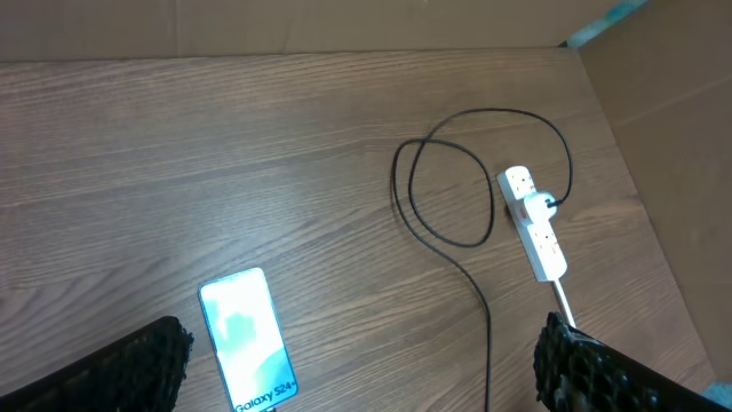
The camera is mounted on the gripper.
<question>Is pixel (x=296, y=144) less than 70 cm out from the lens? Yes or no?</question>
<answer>yes</answer>
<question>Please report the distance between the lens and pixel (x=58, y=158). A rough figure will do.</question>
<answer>Depth: 41 cm.</answer>
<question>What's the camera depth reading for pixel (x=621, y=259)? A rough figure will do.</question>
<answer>It's about 78 cm away.</answer>
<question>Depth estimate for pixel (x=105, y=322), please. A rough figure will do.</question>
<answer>It's roughly 39 cm from the lens.</answer>
